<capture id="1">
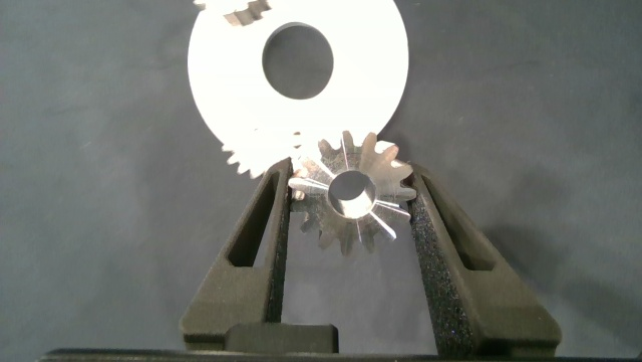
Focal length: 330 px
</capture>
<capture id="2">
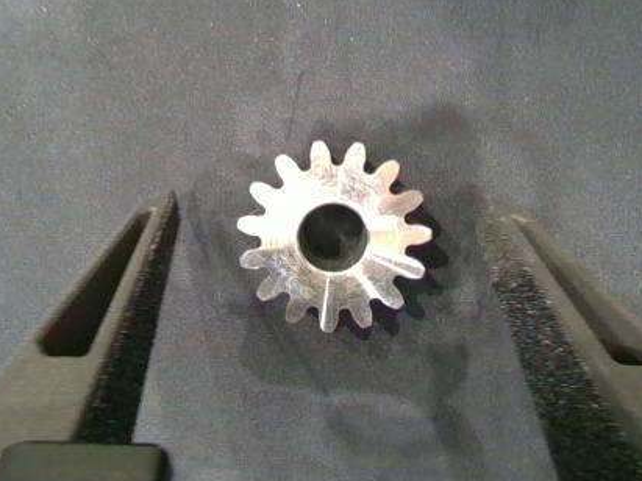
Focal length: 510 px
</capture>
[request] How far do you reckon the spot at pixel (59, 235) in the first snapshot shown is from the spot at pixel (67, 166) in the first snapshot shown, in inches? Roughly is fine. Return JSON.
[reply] {"result_in": 2}
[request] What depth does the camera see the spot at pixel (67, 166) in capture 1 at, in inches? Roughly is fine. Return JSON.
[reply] {"result_in": 9}
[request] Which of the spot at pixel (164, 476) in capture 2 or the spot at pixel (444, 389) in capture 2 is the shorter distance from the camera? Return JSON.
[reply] {"result": "spot at pixel (164, 476) in capture 2"}
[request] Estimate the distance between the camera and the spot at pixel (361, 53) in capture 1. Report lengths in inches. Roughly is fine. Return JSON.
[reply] {"result_in": 8}
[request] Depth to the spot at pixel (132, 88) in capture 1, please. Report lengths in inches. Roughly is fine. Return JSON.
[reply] {"result_in": 9}
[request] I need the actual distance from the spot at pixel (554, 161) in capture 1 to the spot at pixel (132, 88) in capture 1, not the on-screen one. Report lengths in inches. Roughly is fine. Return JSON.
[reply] {"result_in": 11}
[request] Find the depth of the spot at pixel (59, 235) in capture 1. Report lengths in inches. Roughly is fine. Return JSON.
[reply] {"result_in": 9}
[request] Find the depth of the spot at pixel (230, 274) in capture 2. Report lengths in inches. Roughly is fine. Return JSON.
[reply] {"result_in": 5}
